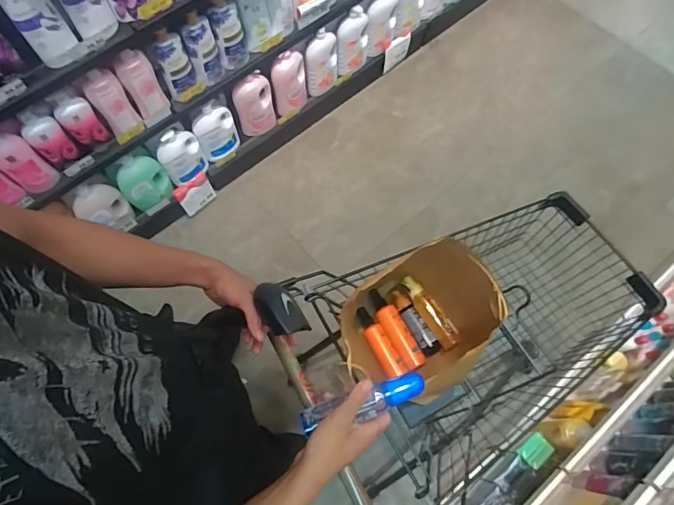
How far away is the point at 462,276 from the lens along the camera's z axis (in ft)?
3.028

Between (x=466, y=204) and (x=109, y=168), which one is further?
(x=466, y=204)

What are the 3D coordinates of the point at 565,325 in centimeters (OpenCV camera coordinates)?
(58.2, 18.6, 116.2)

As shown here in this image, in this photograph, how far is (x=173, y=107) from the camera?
145.4cm

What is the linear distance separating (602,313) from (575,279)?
9.5 cm

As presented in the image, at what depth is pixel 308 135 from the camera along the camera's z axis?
1966 millimetres

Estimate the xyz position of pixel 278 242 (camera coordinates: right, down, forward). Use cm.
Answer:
(-23.6, -3.9, 174.7)

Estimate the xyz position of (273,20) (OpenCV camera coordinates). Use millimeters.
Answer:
(-218, -785, 1462)

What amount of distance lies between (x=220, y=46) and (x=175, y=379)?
1281mm

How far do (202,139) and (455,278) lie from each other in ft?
3.695

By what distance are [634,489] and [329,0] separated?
1.648 meters

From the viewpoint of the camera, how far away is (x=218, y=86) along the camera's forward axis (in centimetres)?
152.0

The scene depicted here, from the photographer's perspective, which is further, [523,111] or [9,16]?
[523,111]

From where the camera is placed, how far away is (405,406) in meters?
0.908

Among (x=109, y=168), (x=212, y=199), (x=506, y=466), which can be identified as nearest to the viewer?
(x=506, y=466)

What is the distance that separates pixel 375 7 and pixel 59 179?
4.466ft

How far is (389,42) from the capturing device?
6.477 ft

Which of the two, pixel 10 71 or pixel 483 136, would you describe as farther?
pixel 483 136

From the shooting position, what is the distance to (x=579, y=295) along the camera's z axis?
111.8 centimetres

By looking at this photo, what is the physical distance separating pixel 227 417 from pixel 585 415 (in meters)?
1.103

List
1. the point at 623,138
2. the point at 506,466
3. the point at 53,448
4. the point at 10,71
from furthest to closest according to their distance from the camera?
the point at 623,138 → the point at 506,466 → the point at 10,71 → the point at 53,448

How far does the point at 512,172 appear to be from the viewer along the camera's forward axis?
1929 mm

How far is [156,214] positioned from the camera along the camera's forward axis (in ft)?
5.529
